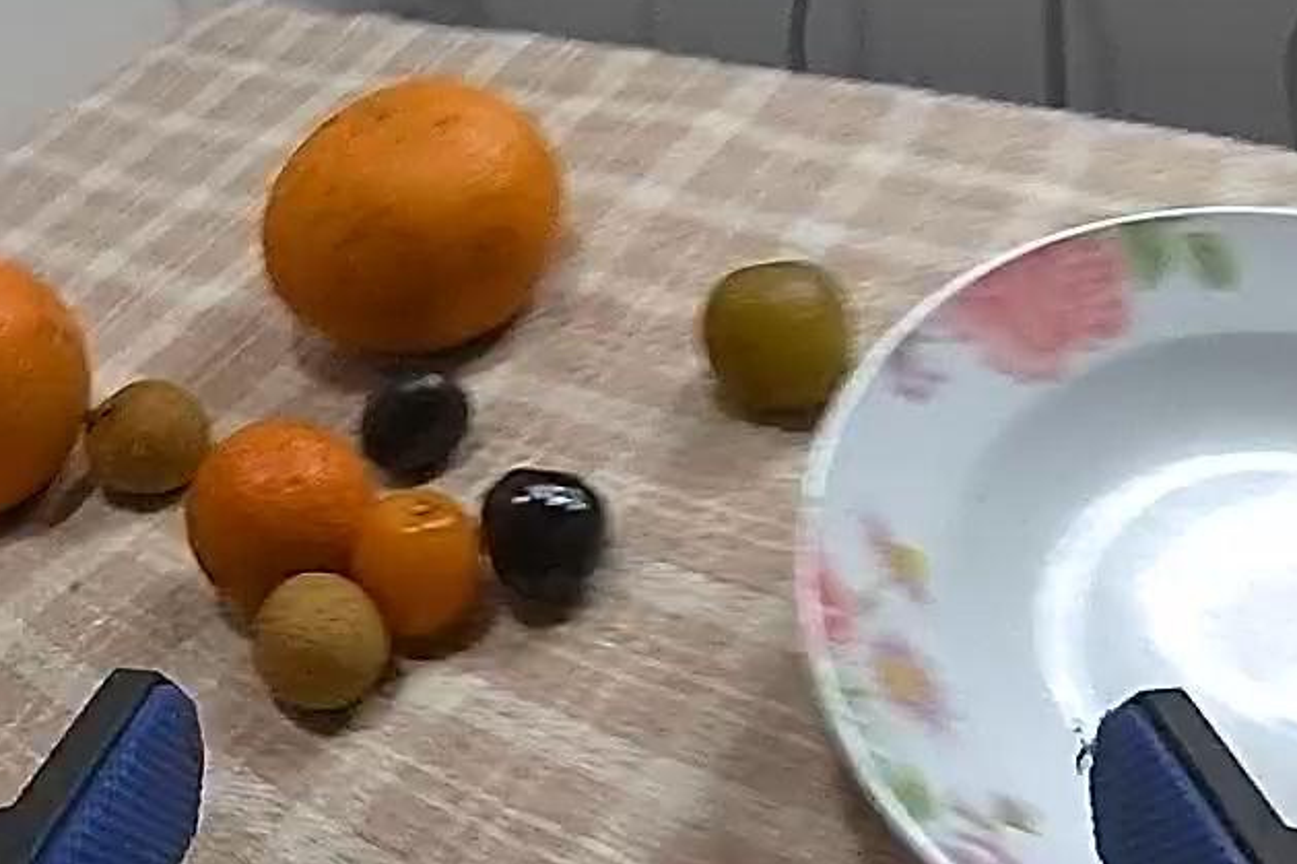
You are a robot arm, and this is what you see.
How far is it from the dark fruit at 541,526 over to the green fruit at 782,341? In centimetres, please. -> about 6.4 centimetres
Find the depth of the small brown round fruit at 322,638. In centimetres, please. -> about 21.5 centimetres
Measured side to side, is the green fruit at 782,341 larger than 1.7 centimetres? Yes or no? -> yes
I'm curious how wide the small brown round fruit at 322,638 is. In centimetres, please. -> about 2.4 centimetres
